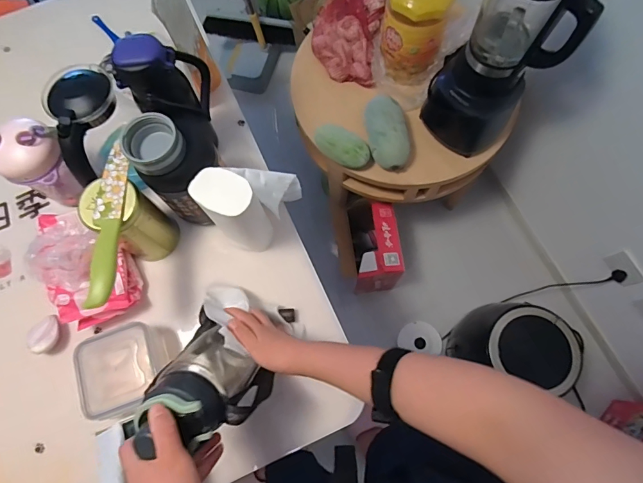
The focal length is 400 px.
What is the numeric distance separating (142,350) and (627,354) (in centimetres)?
136.6

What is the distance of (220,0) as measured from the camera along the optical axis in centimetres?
170.6

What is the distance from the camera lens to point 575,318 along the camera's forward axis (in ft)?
4.488

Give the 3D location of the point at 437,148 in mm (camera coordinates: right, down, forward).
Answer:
(288, -231, 996)

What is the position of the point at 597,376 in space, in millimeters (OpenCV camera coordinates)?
(913, 444, 1330)

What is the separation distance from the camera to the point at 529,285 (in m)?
1.440

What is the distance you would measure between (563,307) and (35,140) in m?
1.538

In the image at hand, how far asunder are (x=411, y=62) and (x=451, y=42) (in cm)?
11.7

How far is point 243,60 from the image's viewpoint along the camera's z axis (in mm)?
1504

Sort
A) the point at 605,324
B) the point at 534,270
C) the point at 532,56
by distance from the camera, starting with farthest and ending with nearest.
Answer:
the point at 534,270 > the point at 605,324 > the point at 532,56

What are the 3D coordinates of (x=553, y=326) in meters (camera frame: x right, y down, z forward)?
(0.595, 0.218, 1.033)

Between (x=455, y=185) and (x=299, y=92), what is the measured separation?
46.8cm

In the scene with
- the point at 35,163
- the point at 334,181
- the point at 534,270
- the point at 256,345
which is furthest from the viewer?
the point at 534,270

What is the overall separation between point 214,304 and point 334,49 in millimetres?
754

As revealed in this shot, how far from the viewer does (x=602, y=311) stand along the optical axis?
4.063 feet

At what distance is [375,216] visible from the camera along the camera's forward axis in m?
1.141

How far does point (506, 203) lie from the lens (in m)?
1.420

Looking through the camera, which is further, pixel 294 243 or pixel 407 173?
pixel 407 173

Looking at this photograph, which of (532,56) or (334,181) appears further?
(334,181)

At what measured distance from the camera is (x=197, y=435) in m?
0.389

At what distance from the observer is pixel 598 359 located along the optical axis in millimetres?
1342

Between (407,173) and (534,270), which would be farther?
(534,270)

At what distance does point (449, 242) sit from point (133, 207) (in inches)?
46.15
